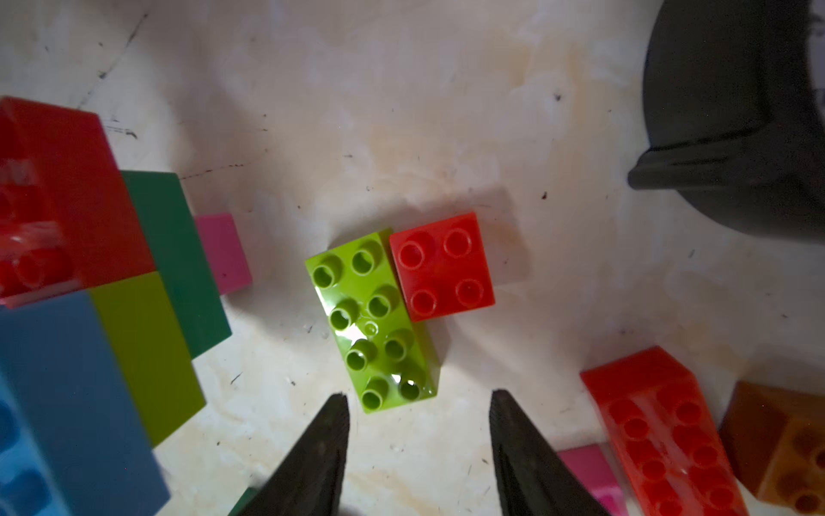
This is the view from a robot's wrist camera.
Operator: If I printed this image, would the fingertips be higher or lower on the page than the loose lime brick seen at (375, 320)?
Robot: Lower
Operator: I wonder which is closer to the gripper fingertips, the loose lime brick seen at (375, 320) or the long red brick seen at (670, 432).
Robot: The loose lime brick
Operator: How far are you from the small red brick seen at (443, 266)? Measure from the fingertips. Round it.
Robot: 2 in
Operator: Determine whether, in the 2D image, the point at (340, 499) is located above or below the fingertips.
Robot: Below
